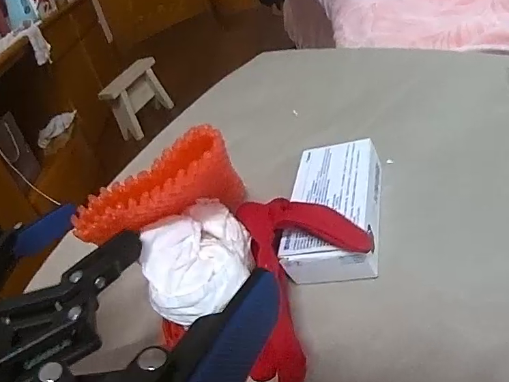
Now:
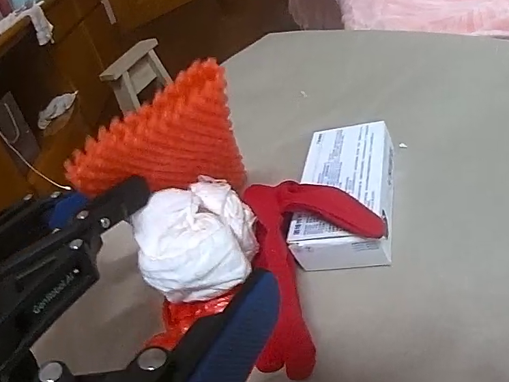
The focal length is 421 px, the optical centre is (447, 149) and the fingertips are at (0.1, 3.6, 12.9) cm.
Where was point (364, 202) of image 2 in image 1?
[350, 218]
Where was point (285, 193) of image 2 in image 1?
[276, 210]
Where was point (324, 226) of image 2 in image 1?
[312, 241]
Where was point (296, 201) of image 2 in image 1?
[286, 218]
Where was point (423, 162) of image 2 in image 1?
[411, 178]
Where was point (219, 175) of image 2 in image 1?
[214, 196]
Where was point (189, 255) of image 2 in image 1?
[206, 289]
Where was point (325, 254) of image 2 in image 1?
[314, 267]
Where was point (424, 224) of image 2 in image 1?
[413, 238]
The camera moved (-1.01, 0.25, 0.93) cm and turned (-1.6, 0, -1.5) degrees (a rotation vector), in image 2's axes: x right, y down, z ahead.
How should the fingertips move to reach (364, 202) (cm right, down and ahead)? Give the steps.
Same point in image 1: (350, 218)
Lens distortion: too large to triangulate
Depth ≈ 23.8 cm
Right of the camera = (x − centre x) × depth ÷ focal length = (364 − 447) × 23.8 ÷ 421 = -4.7 cm
Down from the camera = (y − centre y) × depth ÷ focal length = (202 − 149) × 23.8 ÷ 421 = 3.0 cm
Offset = (right, down, depth) − fingertips = (-4.7, 3.0, 23.8) − (0.1, 3.6, 12.9) = (-4.8, -0.6, 10.9) cm
Between the fingers? no
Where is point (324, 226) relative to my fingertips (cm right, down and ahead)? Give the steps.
Same point in image 1: (312, 241)
Lens distortion: too large to triangulate
Depth ≈ 22.6 cm
Right of the camera ≈ -6.9 cm
Down from the camera ≈ 4.3 cm
Offset = (right, down, depth) − fingertips = (-6.9, 4.3, 22.6) − (0.1, 3.6, 12.9) = (-7.0, 0.7, 9.7) cm
Between the fingers? no
